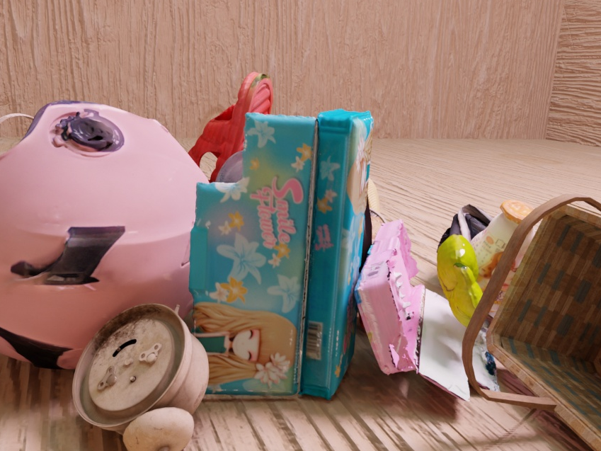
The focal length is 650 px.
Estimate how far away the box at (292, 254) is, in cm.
51.2
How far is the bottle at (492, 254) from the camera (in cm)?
61.8
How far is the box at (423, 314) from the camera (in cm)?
60.3
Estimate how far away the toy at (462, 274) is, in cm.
57.3
